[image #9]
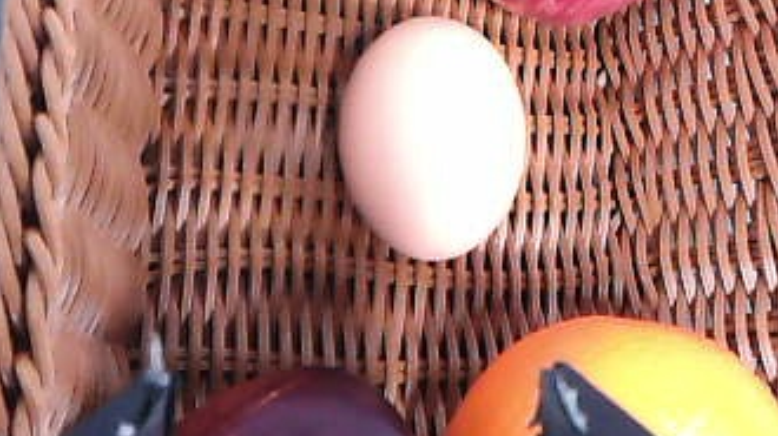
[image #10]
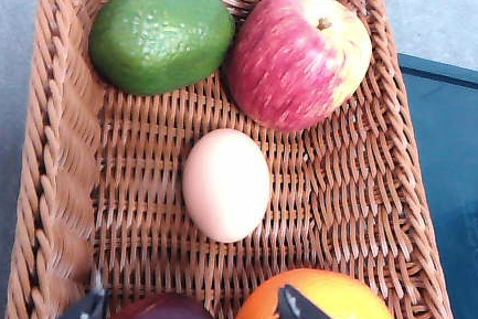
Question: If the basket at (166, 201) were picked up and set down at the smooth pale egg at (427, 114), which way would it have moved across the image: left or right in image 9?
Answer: right

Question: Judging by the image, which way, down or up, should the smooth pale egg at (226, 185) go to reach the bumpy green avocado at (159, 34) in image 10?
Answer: up

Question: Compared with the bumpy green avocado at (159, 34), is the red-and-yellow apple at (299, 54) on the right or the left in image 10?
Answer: right

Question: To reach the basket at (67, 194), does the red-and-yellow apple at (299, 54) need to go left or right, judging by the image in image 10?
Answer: left

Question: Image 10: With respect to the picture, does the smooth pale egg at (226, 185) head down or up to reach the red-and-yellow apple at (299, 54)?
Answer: up

